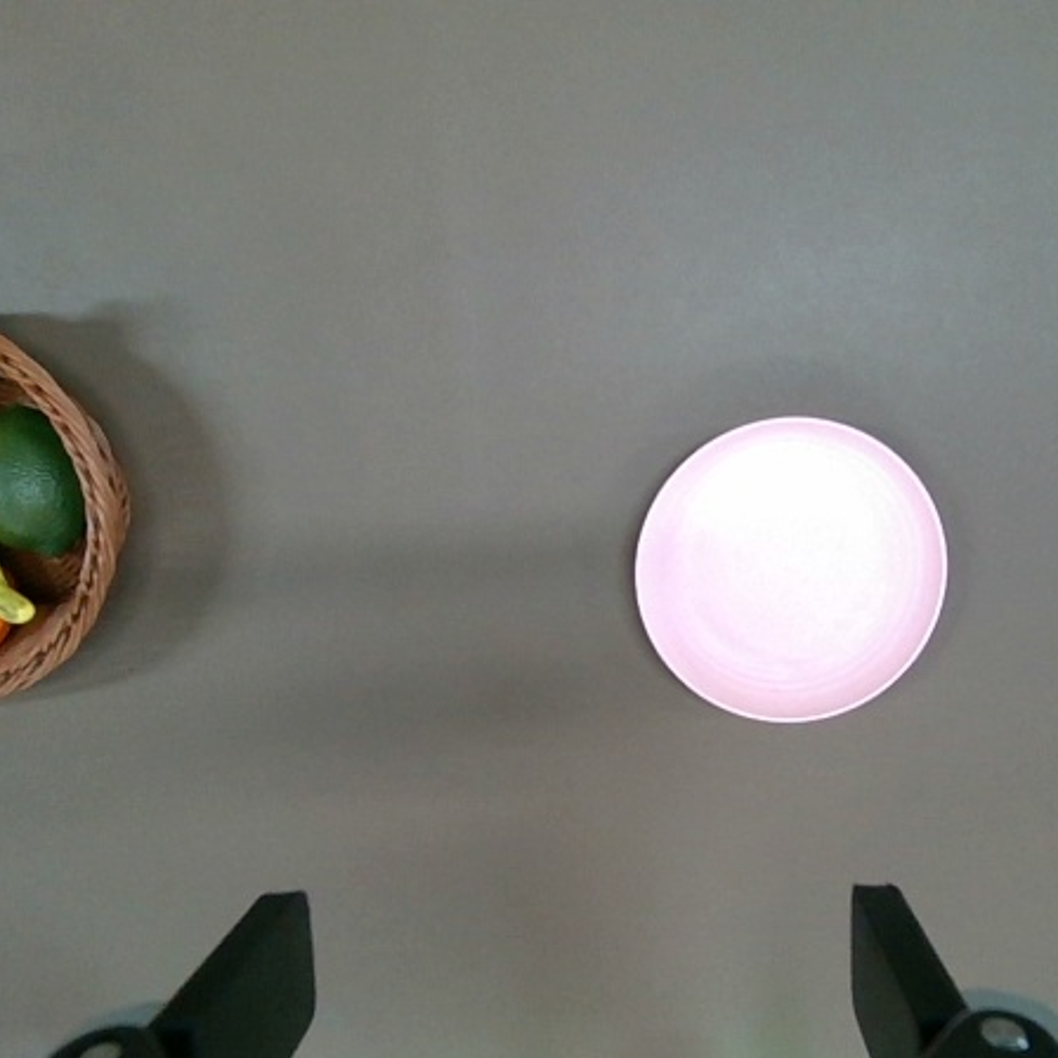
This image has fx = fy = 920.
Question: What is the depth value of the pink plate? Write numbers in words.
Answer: sixty centimetres

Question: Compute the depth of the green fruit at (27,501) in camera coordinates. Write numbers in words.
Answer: fifty-four centimetres

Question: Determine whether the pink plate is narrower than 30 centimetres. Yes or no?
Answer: yes

